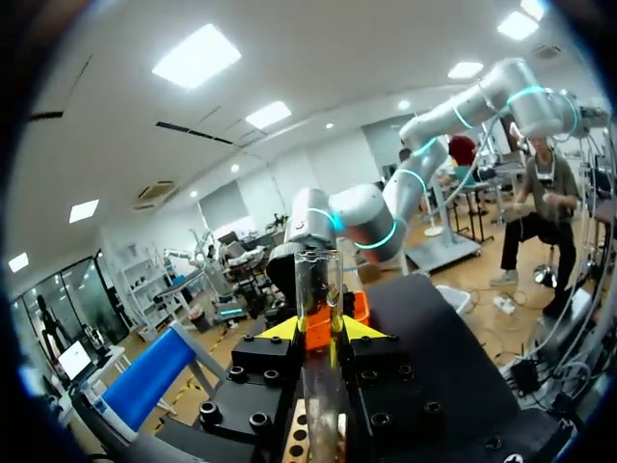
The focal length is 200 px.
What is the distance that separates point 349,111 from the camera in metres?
3.45

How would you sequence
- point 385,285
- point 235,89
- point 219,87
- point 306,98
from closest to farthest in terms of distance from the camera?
point 385,285
point 219,87
point 235,89
point 306,98

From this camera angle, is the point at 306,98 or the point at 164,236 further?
the point at 164,236

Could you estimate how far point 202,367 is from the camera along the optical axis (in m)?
1.66

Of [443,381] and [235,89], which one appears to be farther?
[235,89]

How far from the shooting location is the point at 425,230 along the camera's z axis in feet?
10.52

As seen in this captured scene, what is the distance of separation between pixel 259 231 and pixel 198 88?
4.40 metres

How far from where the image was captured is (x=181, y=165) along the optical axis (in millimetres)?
2824

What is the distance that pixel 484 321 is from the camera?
1.01m

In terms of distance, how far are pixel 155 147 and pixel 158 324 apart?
347.6 cm

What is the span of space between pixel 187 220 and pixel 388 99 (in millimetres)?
6080

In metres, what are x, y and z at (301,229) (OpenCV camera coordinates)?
(-0.029, -0.021, 0.351)

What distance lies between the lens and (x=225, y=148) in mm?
3168

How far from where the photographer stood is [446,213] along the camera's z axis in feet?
6.85

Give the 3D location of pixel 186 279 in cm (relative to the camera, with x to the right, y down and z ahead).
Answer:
(-218.9, 63.0, 286.4)

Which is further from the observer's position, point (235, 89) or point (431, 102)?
point (431, 102)

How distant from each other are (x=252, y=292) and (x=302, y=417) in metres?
2.59

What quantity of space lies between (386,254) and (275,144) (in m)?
4.27

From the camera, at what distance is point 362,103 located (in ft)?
10.33

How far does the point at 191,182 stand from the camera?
12.182 ft

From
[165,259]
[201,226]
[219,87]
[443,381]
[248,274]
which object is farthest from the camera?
[201,226]

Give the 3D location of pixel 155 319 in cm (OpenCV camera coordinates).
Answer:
(-336.6, 162.4, 301.7)

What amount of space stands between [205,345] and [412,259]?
9.177 ft
